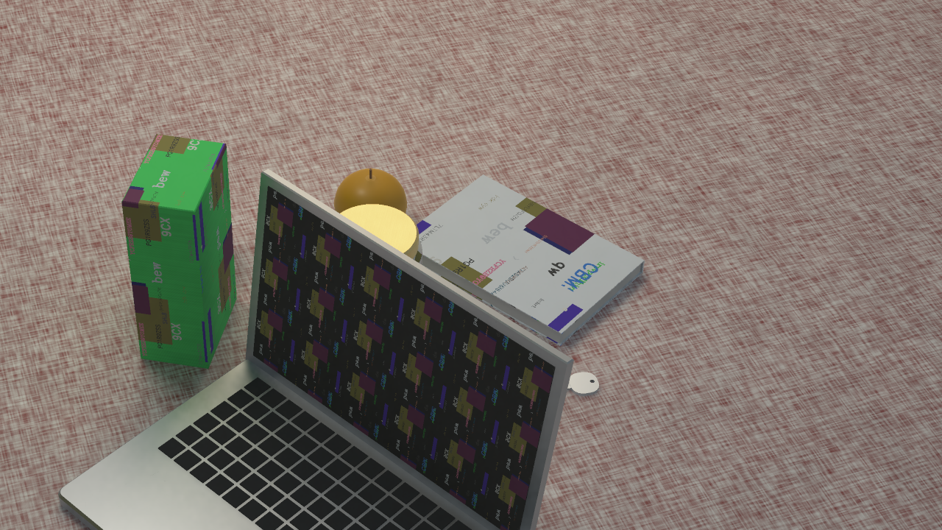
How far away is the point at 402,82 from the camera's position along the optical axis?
1.78m

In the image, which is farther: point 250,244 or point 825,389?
point 250,244

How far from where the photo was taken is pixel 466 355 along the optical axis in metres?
1.26

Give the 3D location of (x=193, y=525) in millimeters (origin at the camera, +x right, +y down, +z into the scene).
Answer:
(-216, 203, 1311)

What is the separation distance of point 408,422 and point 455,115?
1.624 feet

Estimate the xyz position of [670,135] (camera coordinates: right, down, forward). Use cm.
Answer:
(20.5, -13.4, 173.4)

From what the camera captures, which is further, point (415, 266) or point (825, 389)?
point (825, 389)

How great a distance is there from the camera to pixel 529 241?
5.166 feet

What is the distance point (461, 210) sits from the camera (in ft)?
5.26

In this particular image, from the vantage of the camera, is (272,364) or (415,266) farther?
(272,364)

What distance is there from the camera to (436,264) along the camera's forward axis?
61.09 inches

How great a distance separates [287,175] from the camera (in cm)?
165.8

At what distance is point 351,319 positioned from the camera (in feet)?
4.38

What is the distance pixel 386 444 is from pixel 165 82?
0.58 metres

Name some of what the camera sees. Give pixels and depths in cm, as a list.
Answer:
- box (181,249): 136.6 cm
- key (583,383): 145.6 cm

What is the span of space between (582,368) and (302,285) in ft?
0.89

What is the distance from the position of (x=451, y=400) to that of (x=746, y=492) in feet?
0.88

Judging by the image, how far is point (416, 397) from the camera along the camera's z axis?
1317 mm
